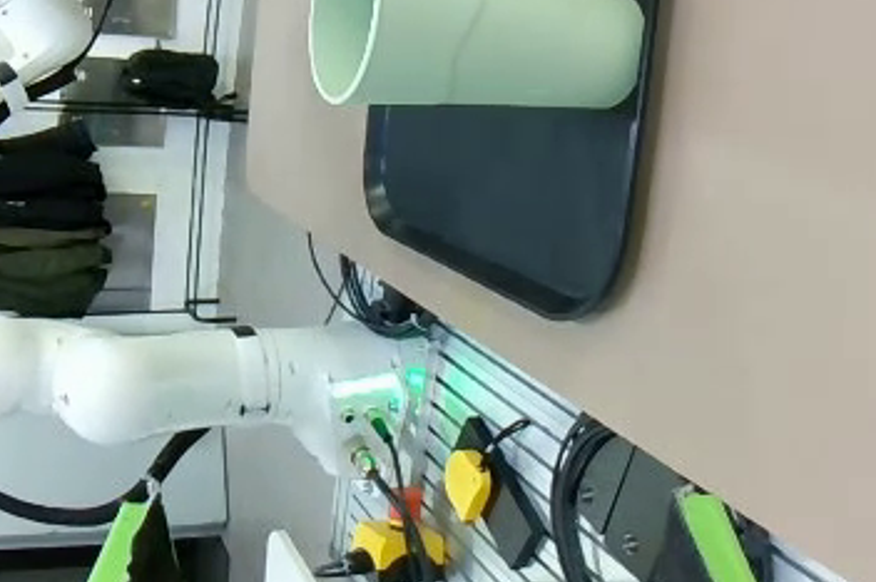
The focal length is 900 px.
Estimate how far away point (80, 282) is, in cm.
404.5
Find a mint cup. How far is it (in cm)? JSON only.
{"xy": [421, 21], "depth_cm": 38.2}
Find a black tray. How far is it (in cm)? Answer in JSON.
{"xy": [516, 195], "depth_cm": 56.7}
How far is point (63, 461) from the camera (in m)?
4.314
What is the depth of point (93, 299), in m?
4.152
